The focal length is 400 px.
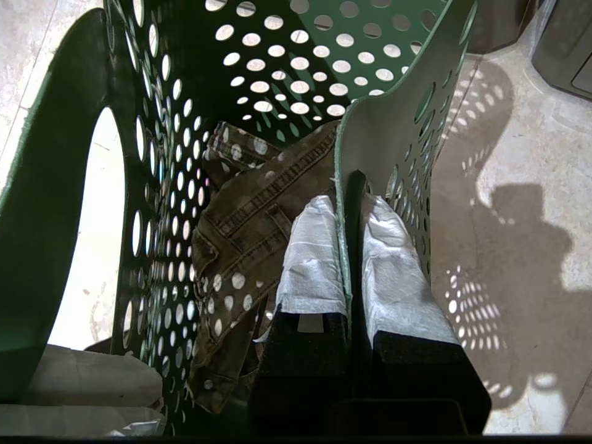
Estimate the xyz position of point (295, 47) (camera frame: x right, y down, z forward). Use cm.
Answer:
(0.0, -10.2, 23.3)

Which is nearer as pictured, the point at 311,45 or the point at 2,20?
the point at 311,45

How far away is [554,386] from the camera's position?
58.1 cm

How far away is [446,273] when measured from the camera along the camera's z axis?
0.655 meters

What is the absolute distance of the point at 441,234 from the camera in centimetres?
65.3

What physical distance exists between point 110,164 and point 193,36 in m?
0.828

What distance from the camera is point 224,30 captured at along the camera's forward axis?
0.217 m

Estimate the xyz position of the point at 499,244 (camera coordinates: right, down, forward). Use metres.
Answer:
(0.327, 0.036, 0.624)

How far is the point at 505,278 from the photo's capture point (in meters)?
0.618

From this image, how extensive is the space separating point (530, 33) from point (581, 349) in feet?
1.609

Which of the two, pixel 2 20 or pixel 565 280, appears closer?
pixel 565 280

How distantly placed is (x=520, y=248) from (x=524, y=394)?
22.6 centimetres

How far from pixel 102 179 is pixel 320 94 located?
828mm

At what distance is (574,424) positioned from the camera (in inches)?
22.25

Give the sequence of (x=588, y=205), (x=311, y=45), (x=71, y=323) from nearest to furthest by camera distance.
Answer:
(x=311, y=45), (x=588, y=205), (x=71, y=323)

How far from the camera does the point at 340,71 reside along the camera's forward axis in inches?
9.57

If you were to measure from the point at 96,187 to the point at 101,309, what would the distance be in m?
0.280

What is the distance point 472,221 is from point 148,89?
581 mm

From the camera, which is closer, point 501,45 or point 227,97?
point 227,97

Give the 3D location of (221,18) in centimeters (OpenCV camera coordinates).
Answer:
(-3.9, -10.7, 21.0)

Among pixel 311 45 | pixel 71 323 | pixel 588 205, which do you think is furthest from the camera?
pixel 71 323

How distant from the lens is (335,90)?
0.842ft

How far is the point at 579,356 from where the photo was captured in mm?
573
